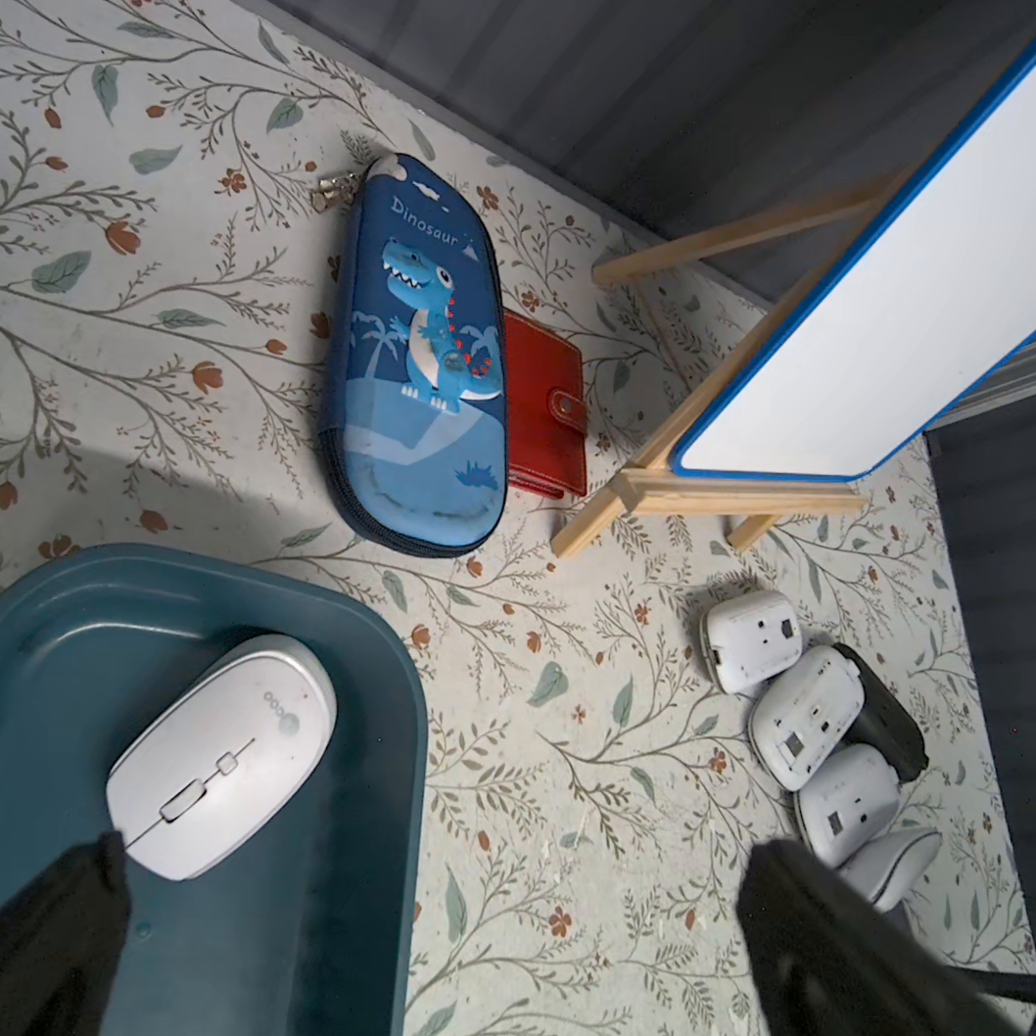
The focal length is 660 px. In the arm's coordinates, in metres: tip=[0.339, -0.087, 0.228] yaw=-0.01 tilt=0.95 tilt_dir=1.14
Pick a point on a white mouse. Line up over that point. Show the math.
White mouse: pixel (221, 757)
Going straight down, the gripper lands at: (178, 815)
Gap right in the picture ~ 0.012 m
Gap up in the picture ~ 0.019 m
Picture right, in the arm's axes = (cos(yaw), sin(yaw)) = (cos(-0.01), sin(-0.01)) = (1.000, -0.010)
Picture up, in the arm's axes = (-sin(yaw), cos(yaw)) = (0.010, 1.000)
Move = gap right * picture right + gap up * picture up = 0.012 * (1.000, -0.010) + 0.019 * (0.010, 1.000) = (0.012, 0.019) m
Goal = tip + move = (0.339, -0.087) + (0.012, 0.019) = (0.351, -0.068) m
Distance to move = sqrt(0.012**2 + 0.019**2) = 0.022 m
Lined up before moving (within 0.02 m)? 0.022 >= 0.02, so no
